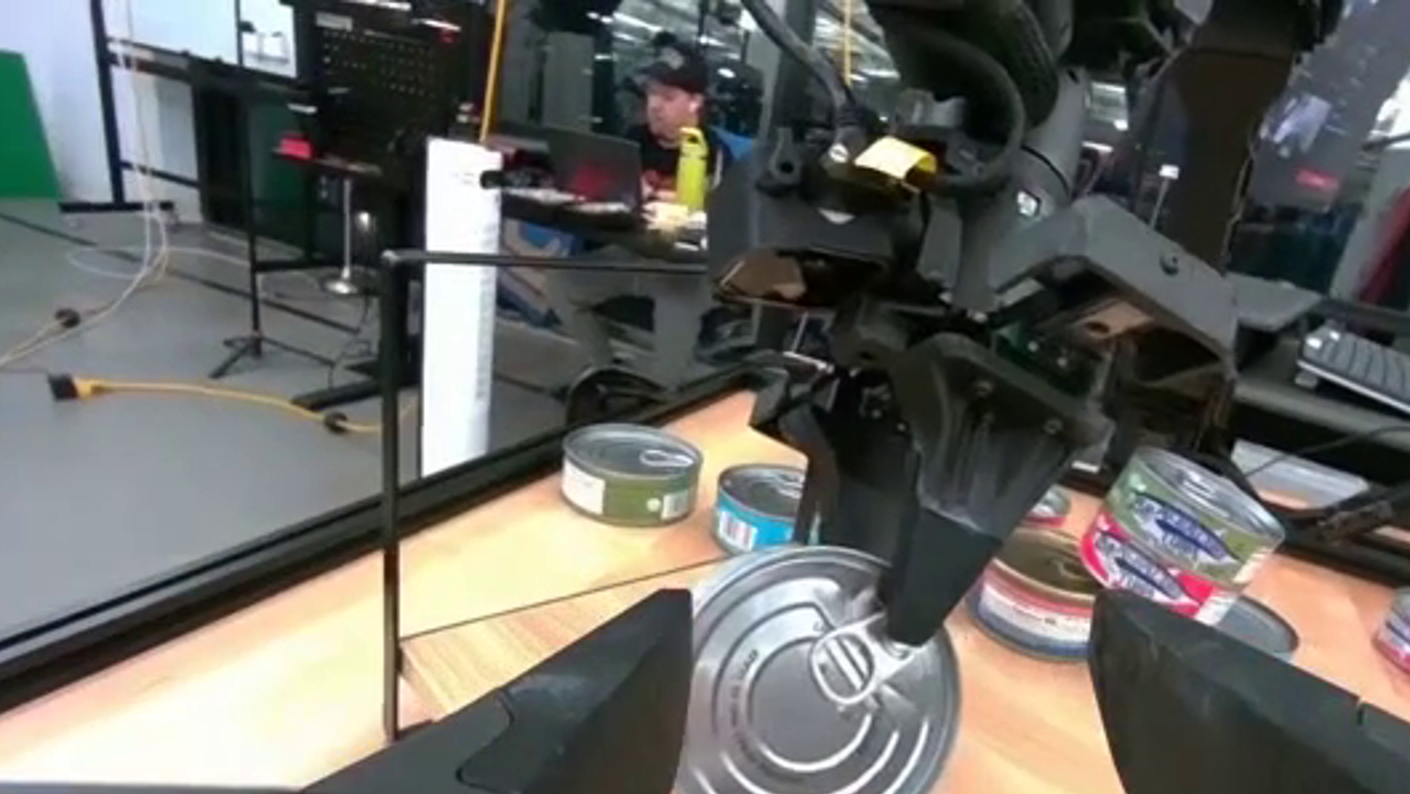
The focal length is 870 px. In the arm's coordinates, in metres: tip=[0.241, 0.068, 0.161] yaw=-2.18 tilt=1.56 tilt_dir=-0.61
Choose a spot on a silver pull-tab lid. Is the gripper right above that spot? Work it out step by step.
Silver pull-tab lid: pixel (808, 704)
Spot straight below the gripper: below the picture
Offset right in the picture ≈ 0.008 m
Offset up in the picture ≈ 0.099 m
Picture right, in the arm's axes = (cos(yaw), sin(yaw)) = (cos(-2.18), sin(-2.18)) = (-0.572, -0.820)
Picture up, in the arm's axes = (-sin(yaw), cos(yaw)) = (0.820, -0.572)
Move = offset right × picture right + offset up × picture up = 0.008 × (-0.572, -0.820) + 0.099 × (0.820, -0.572) = (0.077, -0.063) m
New position = tip + move = (0.241, 0.068) + (0.077, -0.063) = (0.318, 0.005) m
Length of the move = √(0.077² + (-0.063)²) = 0.099 m
Lined up (within 0.02 m)? 0.099 ≥ 0.02, so no
